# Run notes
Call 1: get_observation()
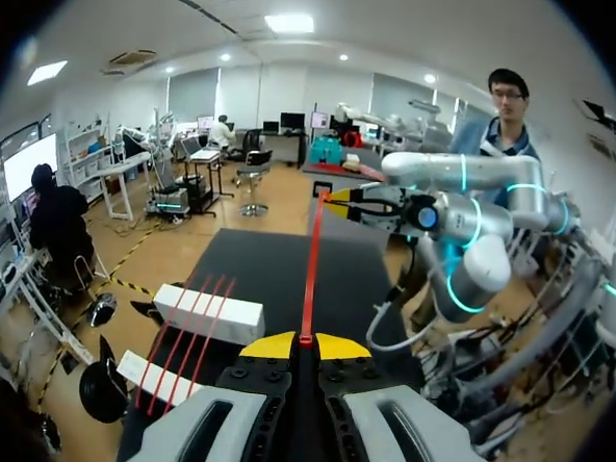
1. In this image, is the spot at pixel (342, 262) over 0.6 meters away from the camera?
Yes.
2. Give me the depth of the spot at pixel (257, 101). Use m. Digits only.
4.49
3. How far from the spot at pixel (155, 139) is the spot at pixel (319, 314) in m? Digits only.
3.19
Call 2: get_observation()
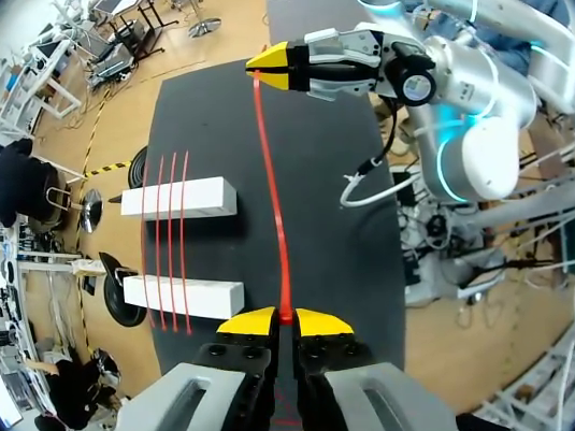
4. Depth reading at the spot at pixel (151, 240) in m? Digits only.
0.55
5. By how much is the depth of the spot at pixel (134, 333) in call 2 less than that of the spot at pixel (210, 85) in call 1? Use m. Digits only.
3.07
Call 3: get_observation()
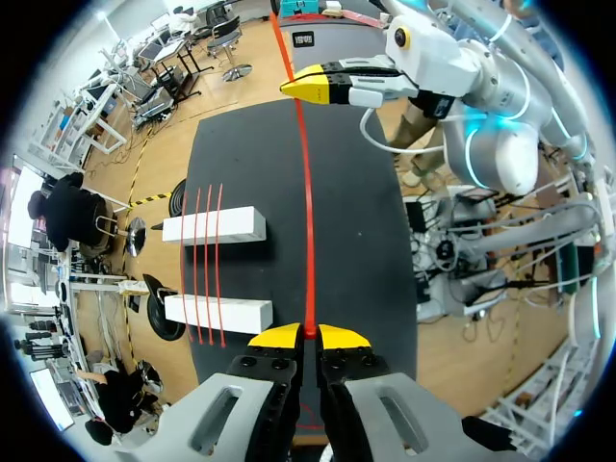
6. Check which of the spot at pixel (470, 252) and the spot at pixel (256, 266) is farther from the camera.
spot at pixel (470, 252)
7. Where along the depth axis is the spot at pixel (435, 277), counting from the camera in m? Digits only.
1.09
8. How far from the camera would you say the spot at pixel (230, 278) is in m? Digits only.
0.53
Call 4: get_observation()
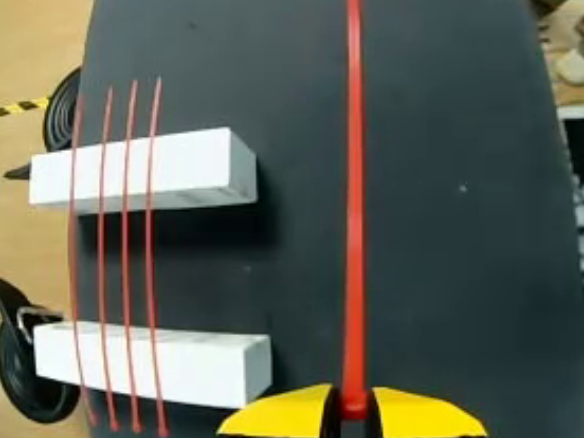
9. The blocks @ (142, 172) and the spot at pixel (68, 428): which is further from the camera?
spot at pixel (68, 428)
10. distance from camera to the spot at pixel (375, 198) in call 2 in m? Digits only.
0.49
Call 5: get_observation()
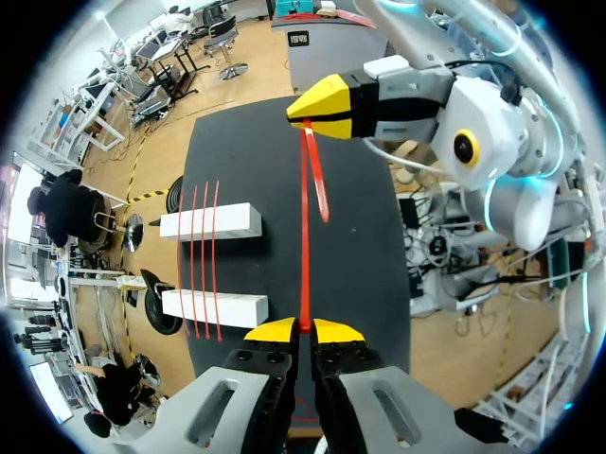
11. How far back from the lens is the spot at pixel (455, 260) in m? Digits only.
1.05
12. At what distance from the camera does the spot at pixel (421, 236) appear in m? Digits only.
1.14
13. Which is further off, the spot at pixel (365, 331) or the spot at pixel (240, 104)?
spot at pixel (240, 104)
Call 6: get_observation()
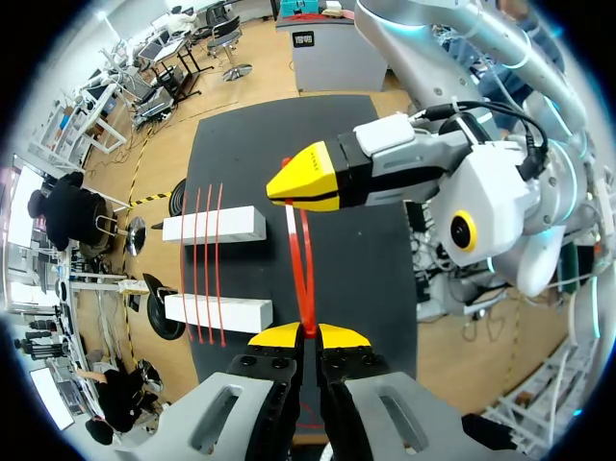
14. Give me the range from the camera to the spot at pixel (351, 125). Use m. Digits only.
0.60
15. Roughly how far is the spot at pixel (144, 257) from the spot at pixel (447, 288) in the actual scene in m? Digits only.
2.36
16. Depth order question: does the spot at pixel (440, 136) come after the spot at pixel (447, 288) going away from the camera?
No.
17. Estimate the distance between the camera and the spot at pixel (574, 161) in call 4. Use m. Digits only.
1.05
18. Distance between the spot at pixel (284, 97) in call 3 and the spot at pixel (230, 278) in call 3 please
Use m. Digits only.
1.80
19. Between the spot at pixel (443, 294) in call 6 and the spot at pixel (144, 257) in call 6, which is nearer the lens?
spot at pixel (443, 294) in call 6
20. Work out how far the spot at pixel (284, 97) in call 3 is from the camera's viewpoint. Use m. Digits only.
1.59
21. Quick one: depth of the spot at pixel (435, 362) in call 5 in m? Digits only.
1.10
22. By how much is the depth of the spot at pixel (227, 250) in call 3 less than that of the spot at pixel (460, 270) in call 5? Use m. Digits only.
0.41
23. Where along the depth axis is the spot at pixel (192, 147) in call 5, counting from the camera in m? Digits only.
0.62
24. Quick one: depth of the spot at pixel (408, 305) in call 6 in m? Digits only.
0.50
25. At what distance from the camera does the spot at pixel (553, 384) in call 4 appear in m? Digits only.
0.46
